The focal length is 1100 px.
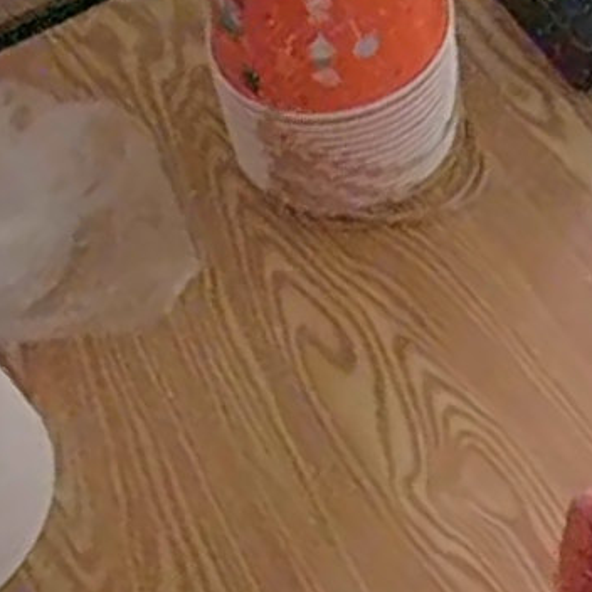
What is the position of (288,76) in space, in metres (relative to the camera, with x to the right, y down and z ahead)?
(-0.005, -0.130, 0.645)

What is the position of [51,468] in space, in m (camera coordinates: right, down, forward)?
(-0.147, 0.103, 0.684)

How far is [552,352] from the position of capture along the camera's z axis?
69.1 cm

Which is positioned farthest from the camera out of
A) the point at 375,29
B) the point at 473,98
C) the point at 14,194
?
the point at 473,98

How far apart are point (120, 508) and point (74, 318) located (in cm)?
12.5

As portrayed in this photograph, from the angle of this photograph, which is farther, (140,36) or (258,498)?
(140,36)

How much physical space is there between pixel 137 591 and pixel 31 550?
0.068 meters

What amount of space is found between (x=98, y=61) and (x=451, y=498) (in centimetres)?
43.7

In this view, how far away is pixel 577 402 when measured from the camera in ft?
2.209

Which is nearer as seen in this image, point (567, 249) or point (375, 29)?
point (375, 29)

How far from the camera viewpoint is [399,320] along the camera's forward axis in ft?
2.344

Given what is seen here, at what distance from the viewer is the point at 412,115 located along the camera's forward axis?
0.696 meters

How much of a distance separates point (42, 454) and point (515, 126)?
0.388 metres

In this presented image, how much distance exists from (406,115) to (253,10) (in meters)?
0.129

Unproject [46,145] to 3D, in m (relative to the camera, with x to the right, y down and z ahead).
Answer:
(-0.162, -0.098, 0.719)

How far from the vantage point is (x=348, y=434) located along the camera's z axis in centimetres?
68.1

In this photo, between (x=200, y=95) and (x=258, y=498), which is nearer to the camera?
(x=258, y=498)

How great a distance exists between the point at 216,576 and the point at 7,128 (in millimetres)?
311

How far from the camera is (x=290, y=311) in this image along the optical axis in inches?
28.56

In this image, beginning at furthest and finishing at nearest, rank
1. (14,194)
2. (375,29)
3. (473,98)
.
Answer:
(473,98) → (14,194) → (375,29)

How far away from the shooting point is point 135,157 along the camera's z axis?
0.746 m

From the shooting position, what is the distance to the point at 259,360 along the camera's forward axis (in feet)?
2.331

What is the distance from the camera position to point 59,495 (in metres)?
0.679
